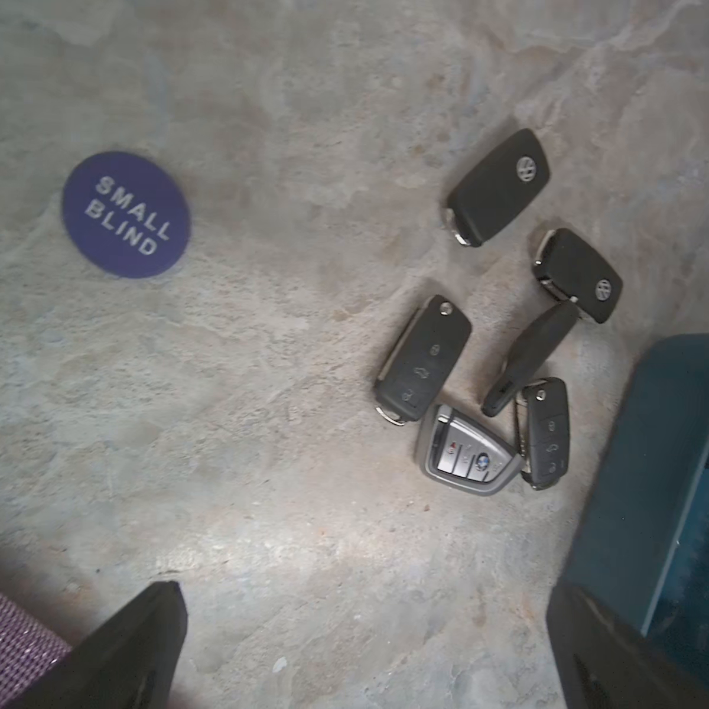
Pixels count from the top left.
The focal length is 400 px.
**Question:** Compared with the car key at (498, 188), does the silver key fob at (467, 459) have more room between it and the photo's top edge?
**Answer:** yes

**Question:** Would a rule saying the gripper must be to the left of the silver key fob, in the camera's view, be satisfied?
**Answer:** yes

